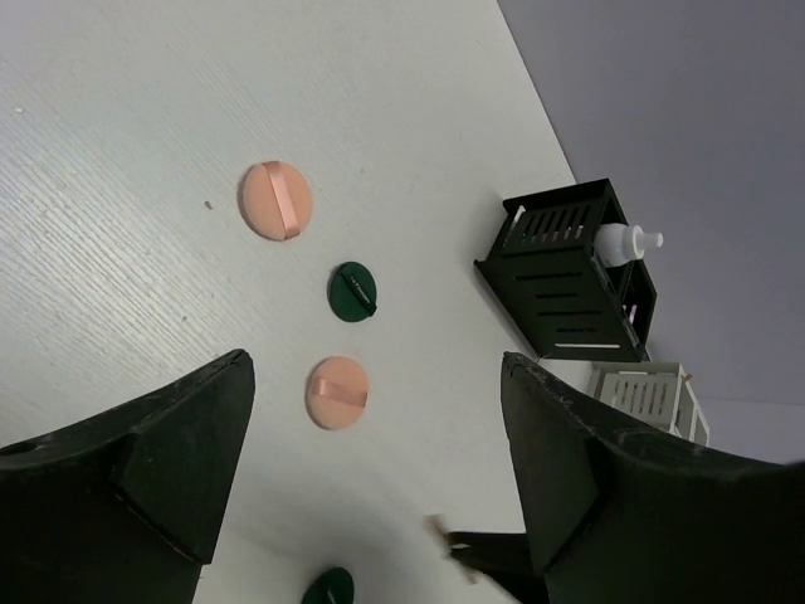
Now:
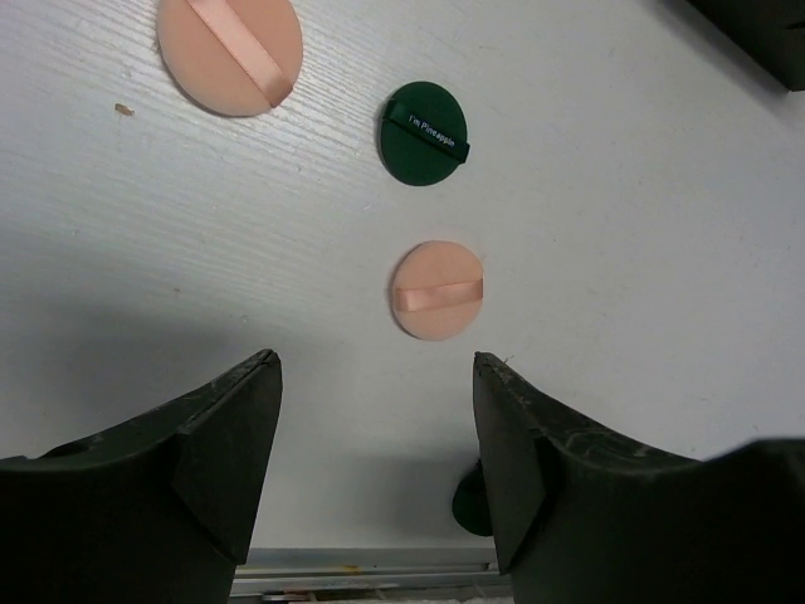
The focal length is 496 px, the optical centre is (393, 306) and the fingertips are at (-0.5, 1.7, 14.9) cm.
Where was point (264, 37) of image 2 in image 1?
[296, 205]
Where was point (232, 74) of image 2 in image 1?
[274, 214]
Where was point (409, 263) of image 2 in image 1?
[328, 363]
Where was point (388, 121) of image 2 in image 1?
[338, 274]
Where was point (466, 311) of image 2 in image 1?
[353, 412]
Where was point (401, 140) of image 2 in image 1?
[342, 288]
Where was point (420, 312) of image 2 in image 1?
[326, 399]
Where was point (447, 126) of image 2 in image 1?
[367, 291]
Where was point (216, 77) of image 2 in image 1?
[265, 212]
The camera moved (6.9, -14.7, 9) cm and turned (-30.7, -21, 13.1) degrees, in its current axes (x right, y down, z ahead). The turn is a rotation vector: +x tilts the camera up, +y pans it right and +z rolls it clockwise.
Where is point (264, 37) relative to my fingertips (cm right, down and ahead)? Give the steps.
In image 1: (296, 205)
Lens distortion: small
With the camera's turn undone = (296, 205) rotated by (30.7, 21, -13.1) degrees = (418, -126)
Parallax in y = -126 - 37 = -163 px
Pixels from centre = -126 - 306 = -432 px
Depth = (focal length · move down - pixels from centre · move ahead) / parallax = (496 · (-14.7) - (-432) · 9) / (-163) = (-7291.2 - (-3888)) / (-163) = -3403.2 / (-163) = 20.9 cm
Right of the camera ≈ -5.5 cm
Down from the camera ≈ -11.5 cm
Offset = (right, down, depth) - fingertips = (-5.5, -11.5, 20.9) - (-0.5, 1.7, 14.9) = (-5.0, -13.2, 6.0) cm
Would the fingertips close on that exact spot? no
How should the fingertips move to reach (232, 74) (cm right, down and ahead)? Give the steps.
In image 1: (274, 214)
Lens distortion: small
With the camera's turn undone = (274, 214) rotated by (30.7, 21, -13.1) degrees = (396, -100)
Parallax in y = -100 - 74 = -174 px
Pixels from centre = -100 - 306 = -406 px
Depth = (focal length · move down - pixels from centre · move ahead) / parallax = (496 · (-14.7) - (-406) · 9) / (-174) = (-7291.2 - (-3654)) / (-174) = -3637.2 / (-174) = 20.9 cm
Right of the camera ≈ -6.9 cm
Down from the camera ≈ -9.9 cm
Offset = (right, down, depth) - fingertips = (-6.9, -9.9, 20.9) - (-0.5, 1.7, 14.9) = (-6.4, -11.6, 6.0) cm
Would the fingertips close on that exact spot? no
